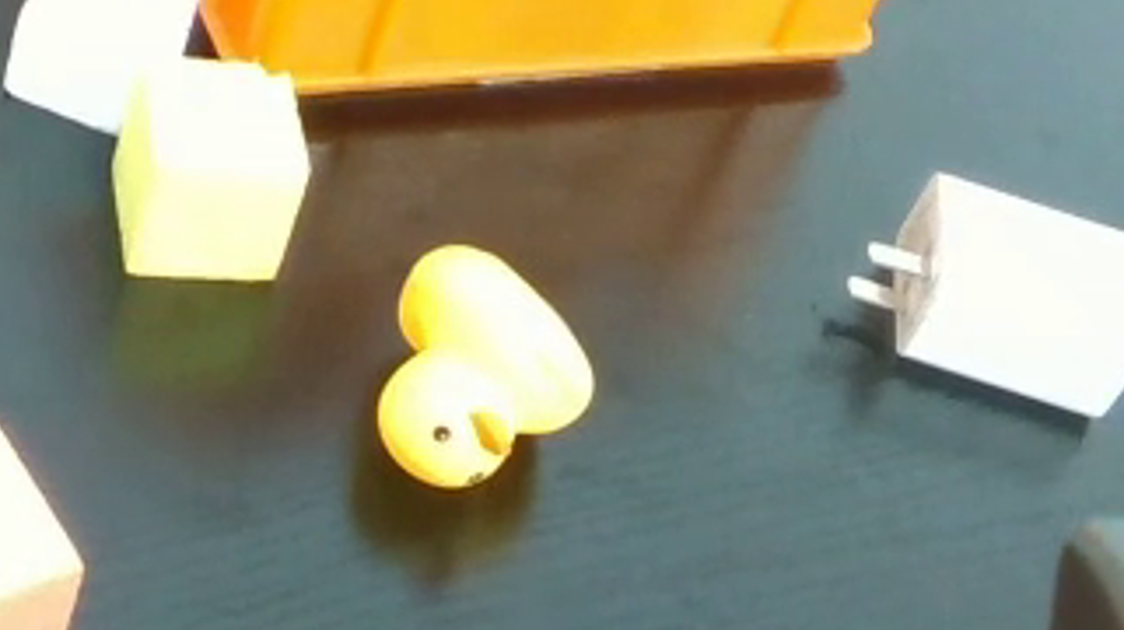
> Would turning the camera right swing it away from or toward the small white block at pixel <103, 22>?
away from
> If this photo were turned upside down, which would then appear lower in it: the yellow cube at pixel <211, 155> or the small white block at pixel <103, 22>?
the small white block
